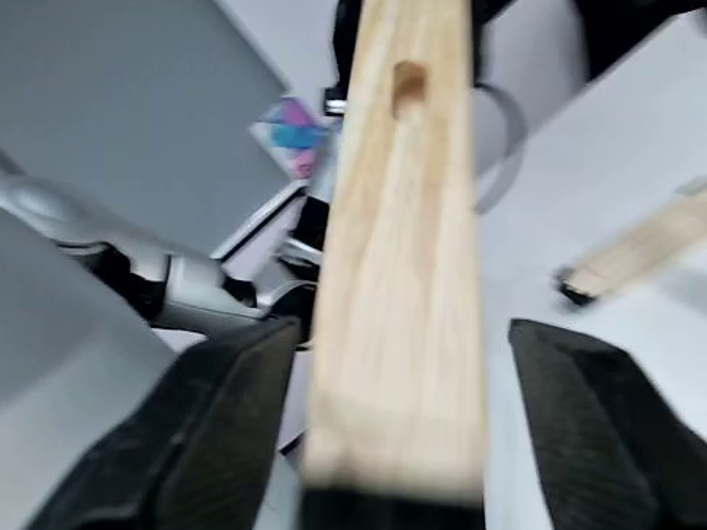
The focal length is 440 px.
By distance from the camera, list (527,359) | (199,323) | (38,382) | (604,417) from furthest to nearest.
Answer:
1. (199,323)
2. (38,382)
3. (527,359)
4. (604,417)

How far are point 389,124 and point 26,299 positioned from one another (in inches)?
7.34

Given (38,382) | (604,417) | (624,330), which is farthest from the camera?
(624,330)

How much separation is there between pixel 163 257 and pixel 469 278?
1.125 feet

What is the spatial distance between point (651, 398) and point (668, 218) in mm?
310

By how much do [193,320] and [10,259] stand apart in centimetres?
18.0

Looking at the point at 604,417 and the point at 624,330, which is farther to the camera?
the point at 624,330

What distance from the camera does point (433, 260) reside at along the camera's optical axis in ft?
0.308

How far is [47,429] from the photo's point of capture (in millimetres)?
175

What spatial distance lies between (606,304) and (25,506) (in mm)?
335

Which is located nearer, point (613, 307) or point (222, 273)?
point (613, 307)

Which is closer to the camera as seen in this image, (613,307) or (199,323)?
(613,307)

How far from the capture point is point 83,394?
19.4cm

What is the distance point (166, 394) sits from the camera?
0.063 meters

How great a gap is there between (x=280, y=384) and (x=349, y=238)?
3.6 centimetres

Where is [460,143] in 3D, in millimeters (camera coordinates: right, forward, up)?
(27, 112, 30)

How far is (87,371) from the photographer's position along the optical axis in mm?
203

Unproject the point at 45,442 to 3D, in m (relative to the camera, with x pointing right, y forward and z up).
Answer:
(-0.118, 0.172, -0.068)

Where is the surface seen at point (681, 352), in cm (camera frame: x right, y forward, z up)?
(18.0, 22.5, -4.7)

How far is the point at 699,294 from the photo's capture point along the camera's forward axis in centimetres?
24.9

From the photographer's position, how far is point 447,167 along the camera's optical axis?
0.109 metres

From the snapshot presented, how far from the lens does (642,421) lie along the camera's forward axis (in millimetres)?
55

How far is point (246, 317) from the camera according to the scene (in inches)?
16.11
